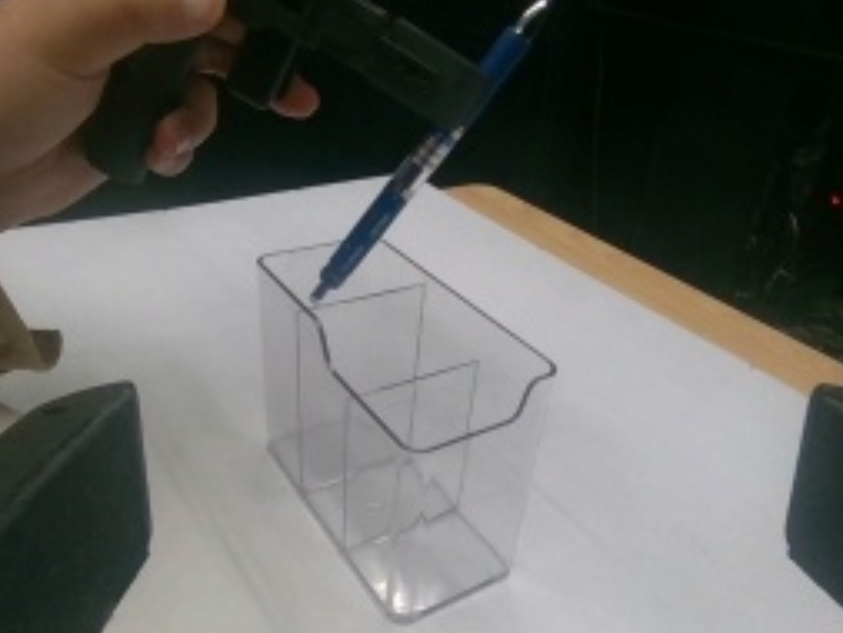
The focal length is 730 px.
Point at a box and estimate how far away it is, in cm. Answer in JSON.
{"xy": [408, 388], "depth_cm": 27.4}
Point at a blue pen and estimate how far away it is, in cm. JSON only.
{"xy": [438, 154], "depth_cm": 27.3}
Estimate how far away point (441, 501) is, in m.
0.248
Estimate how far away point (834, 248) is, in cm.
205.7
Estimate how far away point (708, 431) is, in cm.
39.5
